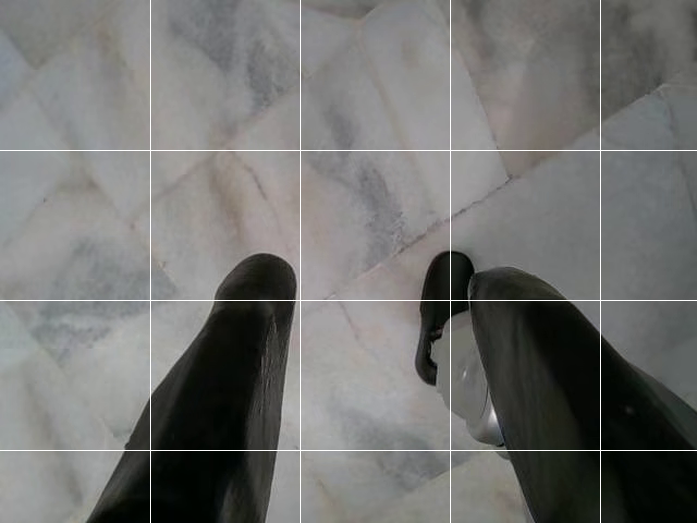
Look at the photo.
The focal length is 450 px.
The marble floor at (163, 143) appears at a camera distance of 66.7 cm.
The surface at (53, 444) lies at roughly 74.2 cm from the camera.
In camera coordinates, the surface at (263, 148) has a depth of 65.2 cm.
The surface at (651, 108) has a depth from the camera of 60.5 cm.
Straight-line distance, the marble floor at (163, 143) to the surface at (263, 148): 15.5 cm.
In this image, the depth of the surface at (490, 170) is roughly 62.6 cm.
